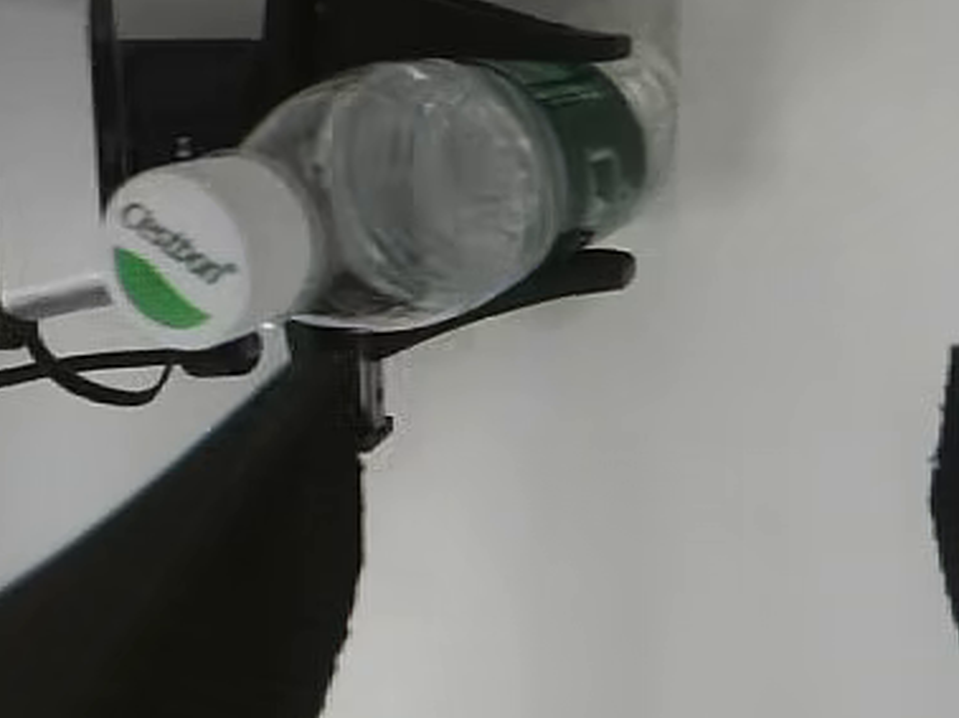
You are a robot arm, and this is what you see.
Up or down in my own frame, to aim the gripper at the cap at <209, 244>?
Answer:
down
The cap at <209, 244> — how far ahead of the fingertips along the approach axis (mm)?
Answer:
101 millimeters
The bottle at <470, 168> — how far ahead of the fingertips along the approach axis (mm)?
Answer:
163 millimeters
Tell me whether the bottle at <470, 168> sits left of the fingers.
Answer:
yep
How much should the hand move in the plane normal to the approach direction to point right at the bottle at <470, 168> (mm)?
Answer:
left: 38 millimeters / down: 42 millimeters
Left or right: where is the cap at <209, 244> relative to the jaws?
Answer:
left
